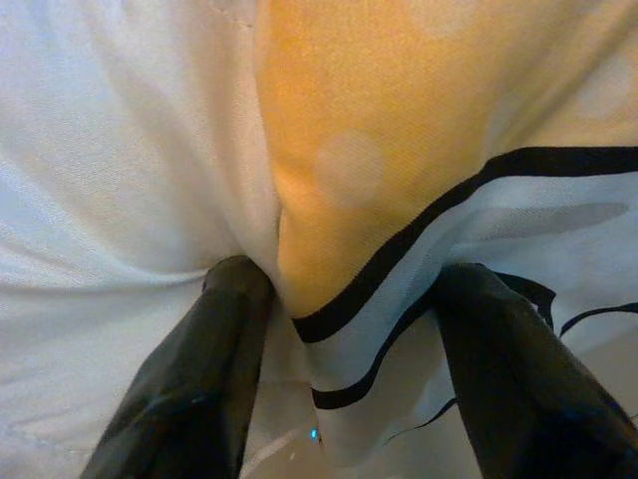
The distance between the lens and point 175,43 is 0.069 metres.
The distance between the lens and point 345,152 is 0.062 metres.
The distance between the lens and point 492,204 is 0.080 metres.
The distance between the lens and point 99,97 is 0.075 metres.
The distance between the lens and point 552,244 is 0.096 metres.
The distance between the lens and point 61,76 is 0.073 metres.
